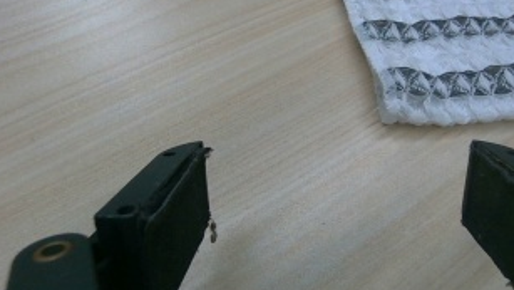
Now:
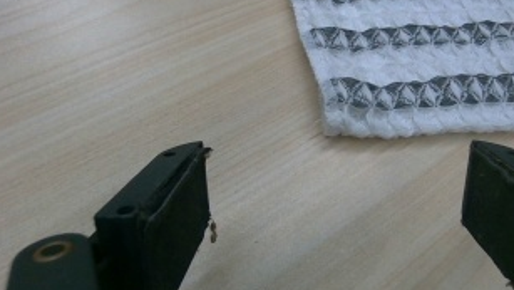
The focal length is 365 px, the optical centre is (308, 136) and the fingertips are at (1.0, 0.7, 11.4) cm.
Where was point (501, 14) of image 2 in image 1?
out of view
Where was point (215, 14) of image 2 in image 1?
[268, 9]
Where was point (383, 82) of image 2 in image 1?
[437, 71]
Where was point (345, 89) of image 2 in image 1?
[403, 78]
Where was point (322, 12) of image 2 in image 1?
[372, 6]
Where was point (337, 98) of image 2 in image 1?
[395, 86]
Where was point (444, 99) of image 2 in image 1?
[499, 88]
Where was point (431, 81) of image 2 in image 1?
[484, 70]
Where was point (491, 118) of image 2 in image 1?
out of view
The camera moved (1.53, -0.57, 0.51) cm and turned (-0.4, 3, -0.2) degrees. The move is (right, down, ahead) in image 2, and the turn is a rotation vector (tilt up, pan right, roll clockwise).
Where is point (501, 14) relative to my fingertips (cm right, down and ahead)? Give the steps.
In image 1: out of view, so can't triangulate
Estimated depth ≈ 18.6 cm
Right of the camera ≈ 10.0 cm
Down from the camera ≈ -6.3 cm
Offset = (right, down, depth) - fingertips = (10.0, -6.3, 18.6) - (1.0, 0.7, 11.4) = (9.0, -7.0, 7.2) cm
Would the fingertips close on that exact spot? no
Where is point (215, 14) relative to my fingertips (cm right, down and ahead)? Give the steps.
In image 1: (268, 9)
Lens distortion: small
Without the rotation = (268, 9) rotated by (0.4, -3, 0.2) degrees = (249, 5)
Shift in x = 249 - 215 = 34 px
Pixels from centre = 249 - 308 = -59 px
Depth = (focal length * move right - pixels from centre * move ahead) / shift = (365 * 1.53 - (-59) * 0.51) / 34 = (558.45 - (-30.09)) / 34 = 588.54 / 34 = 17.3 cm
Right of the camera = (x - centre x) * depth / focal length = (215 - 308) * 17.3 / 365 = -4.4 cm
Down from the camera = (y - centre y) * depth / focal length = (14 - 136) * 17.3 / 365 = -5.8 cm
Offset = (right, down, depth) - fingertips = (-4.4, -5.8, 17.3) - (1.0, 0.7, 11.4) = (-5.4, -6.5, 5.9) cm
Would the fingertips close on that exact spot? no
